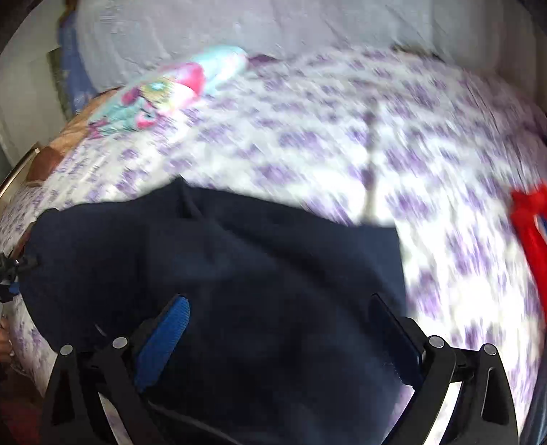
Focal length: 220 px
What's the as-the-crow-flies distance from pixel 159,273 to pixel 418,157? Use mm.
343 millimeters

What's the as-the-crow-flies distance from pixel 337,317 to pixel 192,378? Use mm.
105 millimeters

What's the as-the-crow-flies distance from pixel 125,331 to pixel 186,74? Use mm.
561 millimeters

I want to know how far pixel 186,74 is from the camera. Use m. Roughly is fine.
0.44 meters

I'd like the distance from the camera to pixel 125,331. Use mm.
130 millimeters

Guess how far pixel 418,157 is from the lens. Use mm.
261 millimeters

